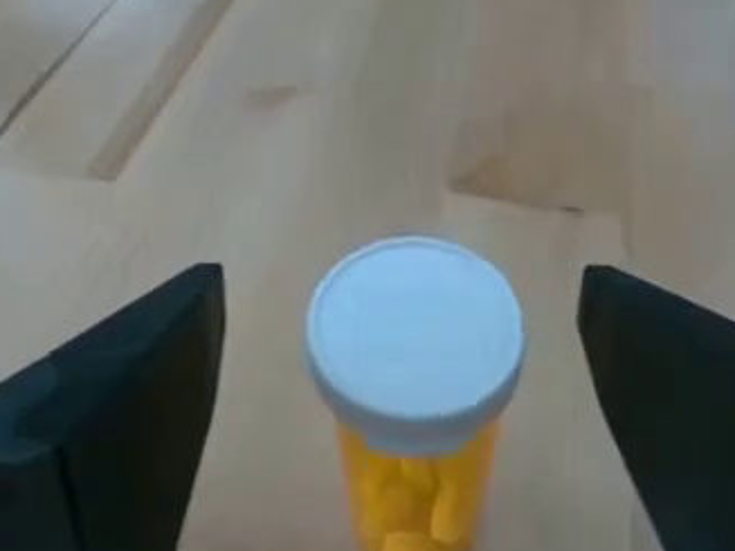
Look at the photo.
1. Need depth of the lone orange bottle at (414, 394) from the camera. Measure in centimeters.
Roughly 8.0 cm.
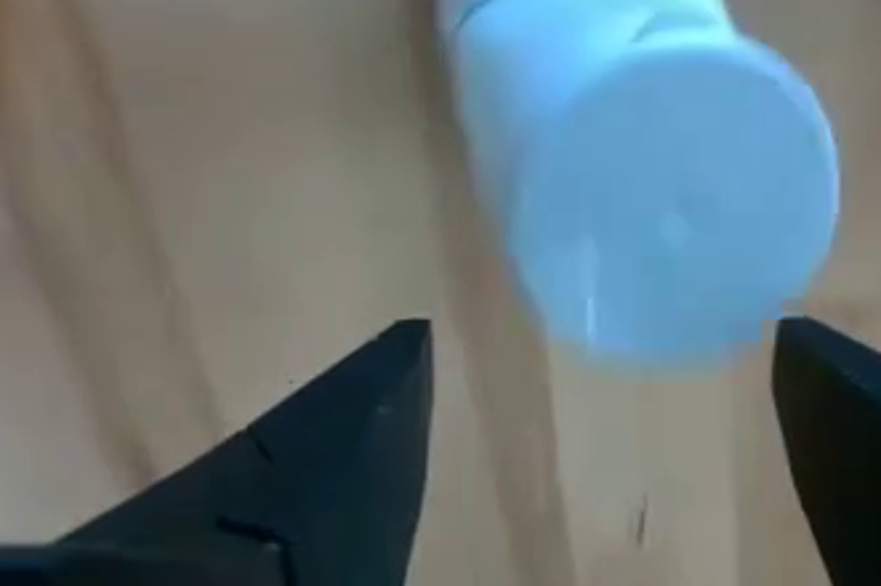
2. Need depth of the white bottle at (642, 182) from the camera. Measure in centimeters.
Roughly 8.0 cm.
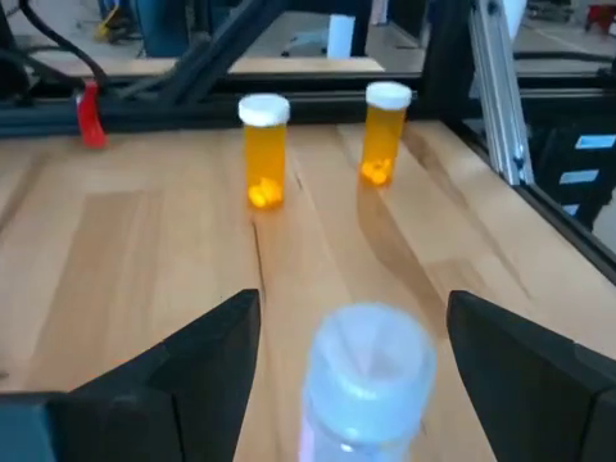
3. Need depth of the small white-capped bottle at (365, 374) from the camera. Measure in centimeters.
Roughly 9.9 cm.
